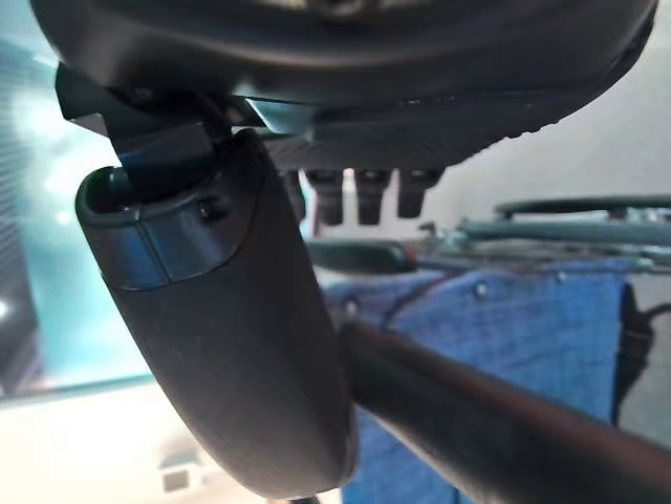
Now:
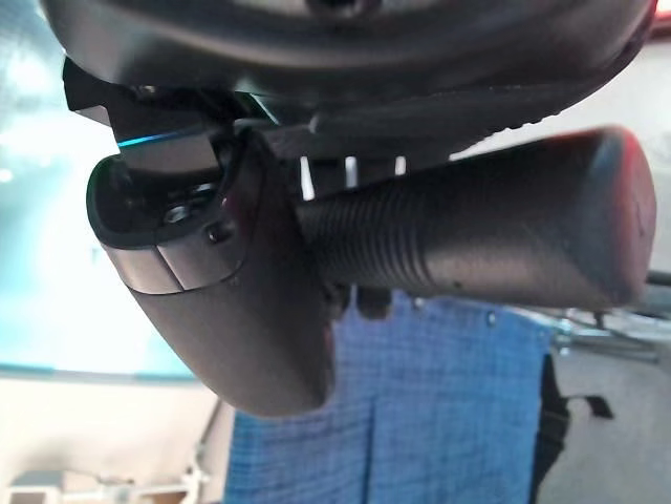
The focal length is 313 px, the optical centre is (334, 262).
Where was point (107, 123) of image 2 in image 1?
on the gripper
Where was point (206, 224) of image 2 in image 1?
on the gripper
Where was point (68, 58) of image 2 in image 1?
on the gripper
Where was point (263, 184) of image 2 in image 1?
on the gripper
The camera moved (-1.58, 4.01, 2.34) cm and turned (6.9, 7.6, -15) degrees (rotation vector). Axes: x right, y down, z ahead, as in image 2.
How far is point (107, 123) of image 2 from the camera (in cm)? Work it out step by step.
In image 1: it moves with the camera, so can't triangulate
Estimated depth ≈ 5.4 cm
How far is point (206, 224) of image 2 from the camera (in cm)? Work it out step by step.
In image 1: it moves with the camera, so can't triangulate
Estimated depth ≈ 5.1 cm
